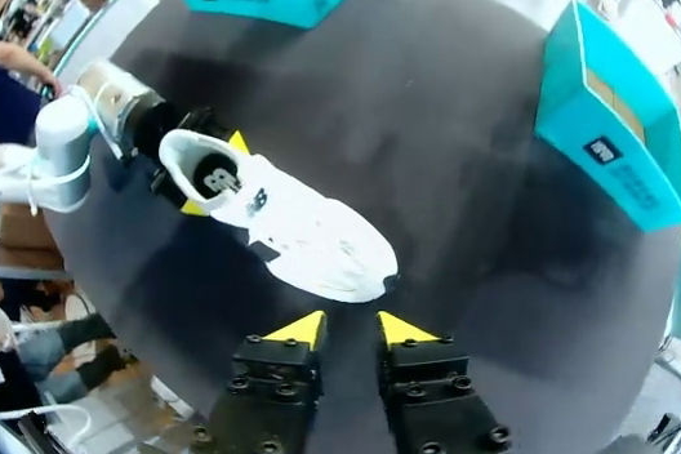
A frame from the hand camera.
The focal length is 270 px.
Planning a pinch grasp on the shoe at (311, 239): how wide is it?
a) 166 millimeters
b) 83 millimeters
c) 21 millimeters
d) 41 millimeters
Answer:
b)
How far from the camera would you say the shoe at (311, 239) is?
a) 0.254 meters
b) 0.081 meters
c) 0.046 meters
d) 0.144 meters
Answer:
a)
